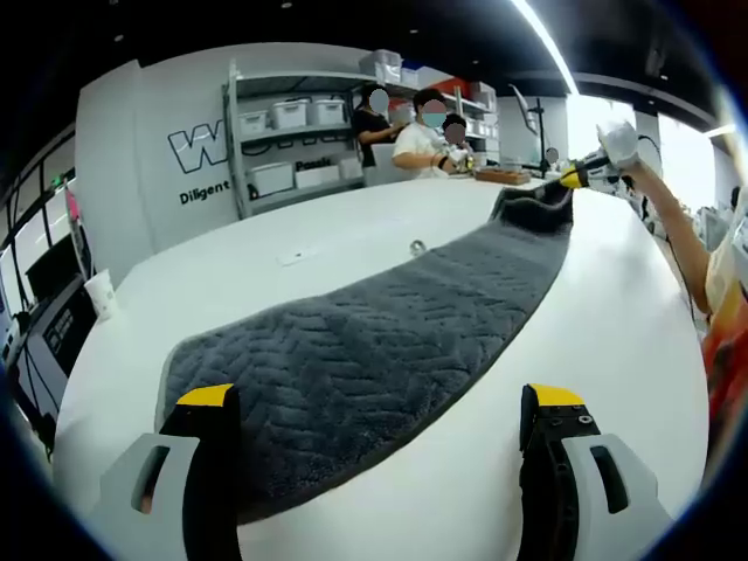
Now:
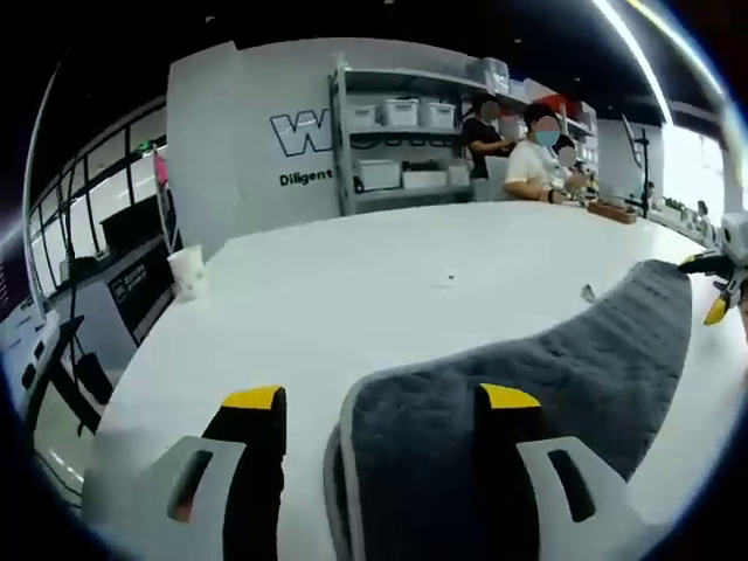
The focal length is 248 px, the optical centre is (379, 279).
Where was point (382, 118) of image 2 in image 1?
[273, 122]
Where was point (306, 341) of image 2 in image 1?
[181, 324]
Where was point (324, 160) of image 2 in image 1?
[220, 172]
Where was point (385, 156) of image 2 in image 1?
[278, 159]
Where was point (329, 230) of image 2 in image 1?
[215, 238]
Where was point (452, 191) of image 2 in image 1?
[347, 183]
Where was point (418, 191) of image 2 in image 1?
[312, 189]
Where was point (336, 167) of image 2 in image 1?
[231, 177]
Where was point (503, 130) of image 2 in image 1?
[393, 118]
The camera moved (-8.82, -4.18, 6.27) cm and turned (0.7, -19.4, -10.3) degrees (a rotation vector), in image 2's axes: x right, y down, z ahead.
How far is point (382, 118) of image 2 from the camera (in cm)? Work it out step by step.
Same point in image 1: (273, 122)
Lens distortion: too large to triangulate
Estimated depth ≈ 181.9 cm
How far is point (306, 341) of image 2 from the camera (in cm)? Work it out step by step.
Same point in image 1: (181, 324)
Lens distortion: too large to triangulate
Estimated depth ≈ 24.1 cm
